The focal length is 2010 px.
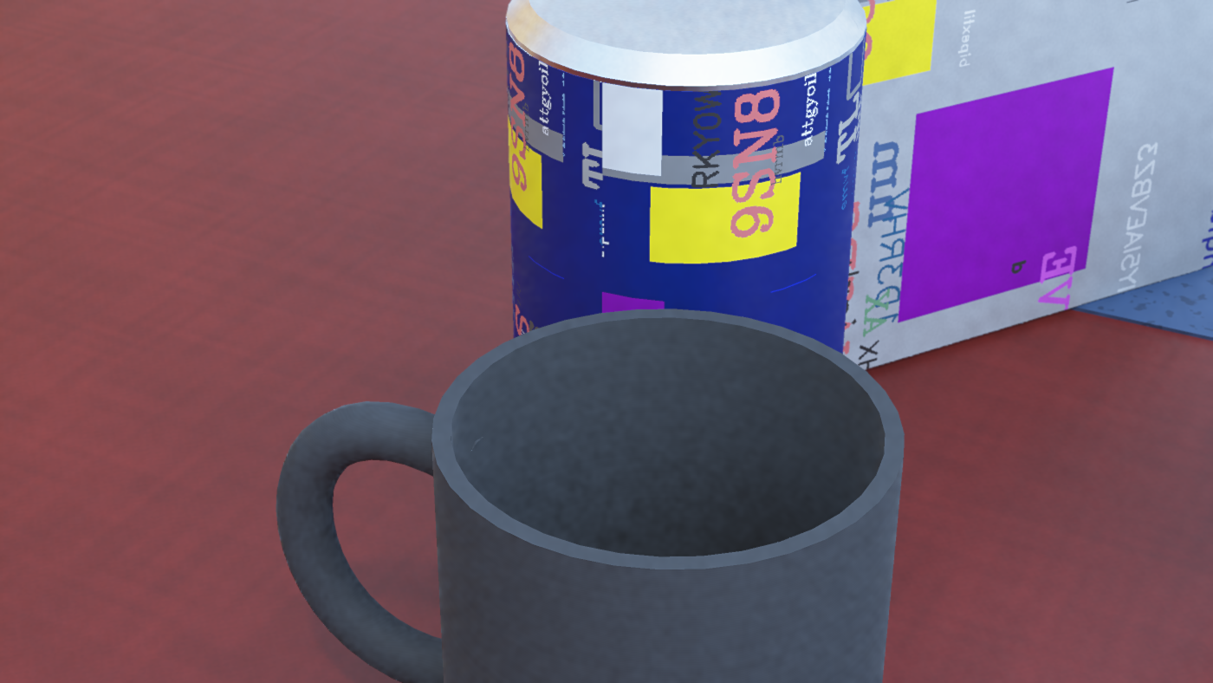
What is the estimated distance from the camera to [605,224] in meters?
0.359

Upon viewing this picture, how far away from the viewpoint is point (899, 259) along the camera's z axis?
47.3 centimetres

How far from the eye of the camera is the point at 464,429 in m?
0.327

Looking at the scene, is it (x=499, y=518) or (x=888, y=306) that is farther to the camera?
(x=888, y=306)

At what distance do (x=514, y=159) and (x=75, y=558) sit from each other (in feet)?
0.433

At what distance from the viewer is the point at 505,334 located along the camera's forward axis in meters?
0.501

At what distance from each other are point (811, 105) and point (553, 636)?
0.110 meters

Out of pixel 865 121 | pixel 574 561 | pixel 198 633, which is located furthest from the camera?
pixel 865 121

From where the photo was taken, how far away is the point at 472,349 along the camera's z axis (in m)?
0.495

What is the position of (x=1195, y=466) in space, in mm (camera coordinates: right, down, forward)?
(132, 28, 452)

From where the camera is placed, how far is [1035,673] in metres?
0.391

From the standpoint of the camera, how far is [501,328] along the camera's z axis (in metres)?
0.504

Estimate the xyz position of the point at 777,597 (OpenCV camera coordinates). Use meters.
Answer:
(0.025, 0.037, 0.290)

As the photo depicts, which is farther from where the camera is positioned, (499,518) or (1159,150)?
(1159,150)

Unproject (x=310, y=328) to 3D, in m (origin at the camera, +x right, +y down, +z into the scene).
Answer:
(-0.074, -0.003, 0.504)

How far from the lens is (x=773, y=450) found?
35.1 cm

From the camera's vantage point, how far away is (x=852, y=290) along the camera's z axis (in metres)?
0.470

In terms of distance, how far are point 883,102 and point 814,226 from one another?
0.092 metres

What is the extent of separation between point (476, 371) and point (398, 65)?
33.5 centimetres

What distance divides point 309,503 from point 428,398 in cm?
12.8

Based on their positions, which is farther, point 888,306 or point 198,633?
point 888,306

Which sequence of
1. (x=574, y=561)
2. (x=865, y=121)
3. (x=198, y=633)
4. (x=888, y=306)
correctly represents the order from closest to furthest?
1. (x=574, y=561)
2. (x=198, y=633)
3. (x=865, y=121)
4. (x=888, y=306)

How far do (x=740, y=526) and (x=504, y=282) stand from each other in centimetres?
17.6
